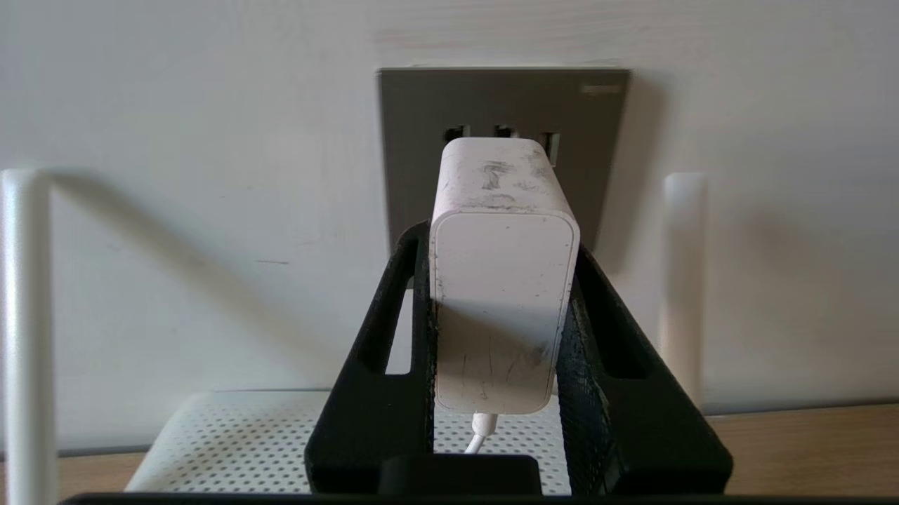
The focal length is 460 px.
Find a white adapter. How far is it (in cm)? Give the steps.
Position in the image: (503, 244)
Edge pixels: (430, 274), (572, 277)
Size in the image = √((572 - 430)² + (277 - 274)²) = 142 px
Physical size ≈ 2.9 cm
Distance = focal length × physical size / size in the image = 460 × 2.9 / 142 = 9.4 cm
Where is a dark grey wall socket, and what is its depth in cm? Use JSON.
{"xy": [553, 106], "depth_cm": 15.8}
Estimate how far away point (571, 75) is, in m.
0.153
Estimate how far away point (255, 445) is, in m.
0.209
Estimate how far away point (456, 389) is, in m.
0.114
